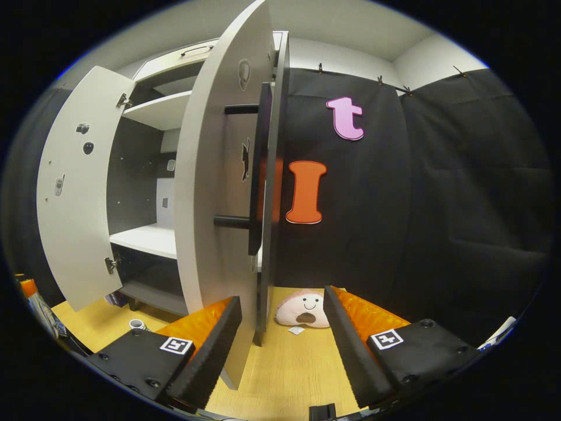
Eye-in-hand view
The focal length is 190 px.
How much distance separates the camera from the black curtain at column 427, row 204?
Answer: Approx. 721 mm
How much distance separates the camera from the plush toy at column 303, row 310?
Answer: Approx. 518 mm
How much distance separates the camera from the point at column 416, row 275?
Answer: Approx. 724 mm
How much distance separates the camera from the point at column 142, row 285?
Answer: Approx. 475 mm
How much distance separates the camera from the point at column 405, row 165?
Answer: Approx. 791 mm
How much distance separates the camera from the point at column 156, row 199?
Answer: Approx. 682 mm
